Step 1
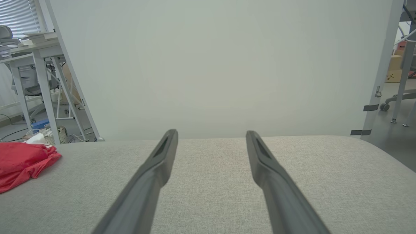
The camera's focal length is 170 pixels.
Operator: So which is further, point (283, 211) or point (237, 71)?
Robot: point (237, 71)
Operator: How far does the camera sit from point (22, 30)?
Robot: around 2474 millimeters
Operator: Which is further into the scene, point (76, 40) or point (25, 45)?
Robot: point (25, 45)
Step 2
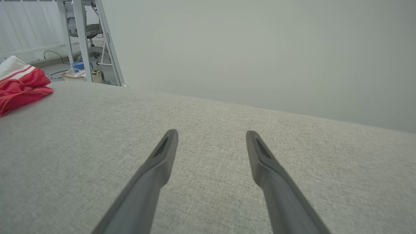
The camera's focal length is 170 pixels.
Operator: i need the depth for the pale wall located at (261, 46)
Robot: around 433 millimeters
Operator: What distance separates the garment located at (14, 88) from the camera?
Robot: around 287 millimeters
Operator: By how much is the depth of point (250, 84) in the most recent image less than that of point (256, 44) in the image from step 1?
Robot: 74 millimeters
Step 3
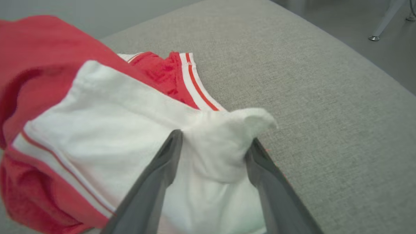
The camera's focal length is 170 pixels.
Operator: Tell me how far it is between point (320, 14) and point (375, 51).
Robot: around 458 millimeters
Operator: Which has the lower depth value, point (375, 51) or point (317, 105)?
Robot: point (317, 105)
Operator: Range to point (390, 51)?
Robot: around 649 millimeters
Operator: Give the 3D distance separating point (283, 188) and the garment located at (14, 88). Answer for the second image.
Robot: around 442 millimeters
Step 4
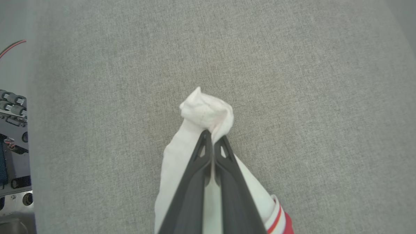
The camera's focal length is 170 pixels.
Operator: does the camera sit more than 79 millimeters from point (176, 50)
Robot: yes
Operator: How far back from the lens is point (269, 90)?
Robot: around 171 millimeters
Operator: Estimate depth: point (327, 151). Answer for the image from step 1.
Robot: around 397 millimeters
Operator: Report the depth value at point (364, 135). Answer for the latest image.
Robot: around 166 millimeters
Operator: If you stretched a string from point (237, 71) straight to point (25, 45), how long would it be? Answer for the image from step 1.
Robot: around 1184 millimeters
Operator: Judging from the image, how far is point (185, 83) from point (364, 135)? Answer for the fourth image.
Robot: around 184 millimeters
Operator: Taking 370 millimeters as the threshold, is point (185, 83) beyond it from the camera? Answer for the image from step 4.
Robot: no
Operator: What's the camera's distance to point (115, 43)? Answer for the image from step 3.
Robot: around 335 millimeters
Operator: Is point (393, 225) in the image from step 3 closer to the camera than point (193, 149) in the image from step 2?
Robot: yes
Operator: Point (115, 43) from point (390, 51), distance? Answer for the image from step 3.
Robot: around 964 millimeters
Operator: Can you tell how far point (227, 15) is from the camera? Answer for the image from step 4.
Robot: around 188 millimeters
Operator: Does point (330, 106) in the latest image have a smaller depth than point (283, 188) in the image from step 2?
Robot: no
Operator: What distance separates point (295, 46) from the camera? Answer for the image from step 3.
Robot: around 237 millimeters
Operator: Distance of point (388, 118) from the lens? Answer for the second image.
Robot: around 372 millimeters
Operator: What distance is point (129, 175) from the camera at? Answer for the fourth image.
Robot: around 159 millimeters
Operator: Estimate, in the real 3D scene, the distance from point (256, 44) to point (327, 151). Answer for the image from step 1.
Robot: around 382 millimeters
